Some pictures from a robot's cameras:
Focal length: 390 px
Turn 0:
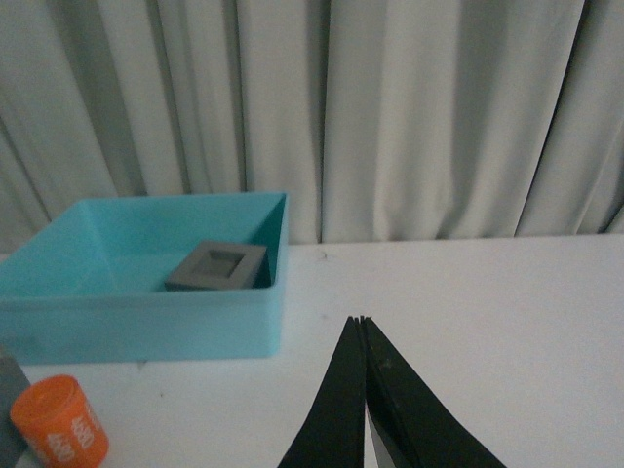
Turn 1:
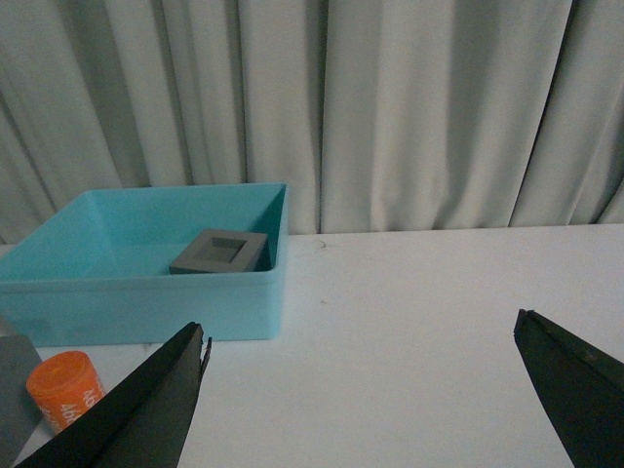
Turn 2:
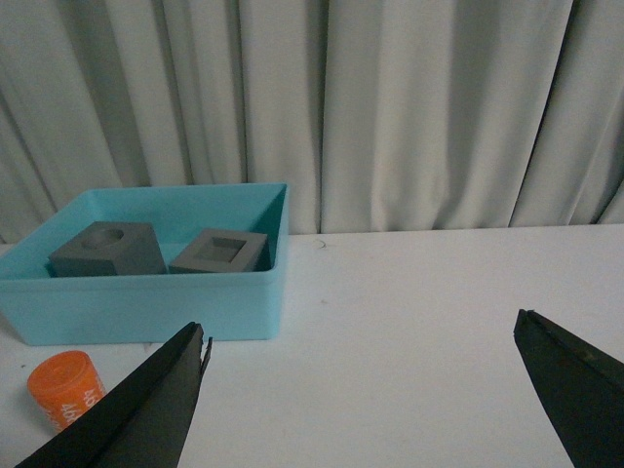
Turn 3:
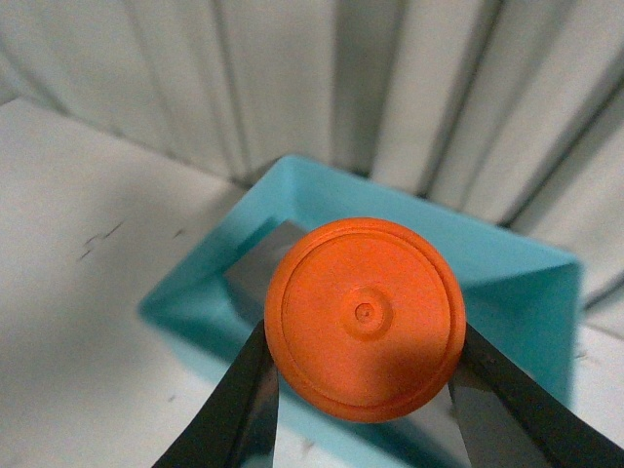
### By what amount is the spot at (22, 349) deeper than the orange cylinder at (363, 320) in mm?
Roughly 305 mm.

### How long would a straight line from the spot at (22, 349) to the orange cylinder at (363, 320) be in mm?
That's roughly 441 mm.

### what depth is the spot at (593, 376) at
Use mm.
Estimated at 370 mm.

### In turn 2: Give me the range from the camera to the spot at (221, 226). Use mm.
Close to 621 mm.

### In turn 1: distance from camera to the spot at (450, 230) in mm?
Maybe 658 mm.

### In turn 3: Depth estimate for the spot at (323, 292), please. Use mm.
The camera is 87 mm from the spot at (323, 292).

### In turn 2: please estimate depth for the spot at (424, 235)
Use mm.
It's about 645 mm away.

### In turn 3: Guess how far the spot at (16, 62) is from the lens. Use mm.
About 607 mm.

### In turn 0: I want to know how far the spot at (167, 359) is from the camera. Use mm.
Somewhere near 435 mm.

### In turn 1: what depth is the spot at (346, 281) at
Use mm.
Depth: 548 mm.

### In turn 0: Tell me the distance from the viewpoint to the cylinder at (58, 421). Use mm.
291 mm.

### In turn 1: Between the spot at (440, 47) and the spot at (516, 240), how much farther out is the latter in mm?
It's 114 mm deeper.

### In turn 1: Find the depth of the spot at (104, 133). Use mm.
Roughly 577 mm.

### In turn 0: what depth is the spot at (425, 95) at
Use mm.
520 mm.

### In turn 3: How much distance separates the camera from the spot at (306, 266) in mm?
About 89 mm.

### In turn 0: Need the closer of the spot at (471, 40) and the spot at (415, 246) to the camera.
Pretty sure it's the spot at (471, 40).

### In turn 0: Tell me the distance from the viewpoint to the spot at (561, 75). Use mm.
About 482 mm.

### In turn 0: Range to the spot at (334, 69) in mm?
It's roughly 482 mm from the lens.

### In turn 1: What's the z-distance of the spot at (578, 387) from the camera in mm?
The depth is 79 mm.

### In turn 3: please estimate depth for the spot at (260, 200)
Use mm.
395 mm or so.

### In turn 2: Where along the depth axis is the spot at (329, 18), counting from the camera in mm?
The depth is 478 mm.

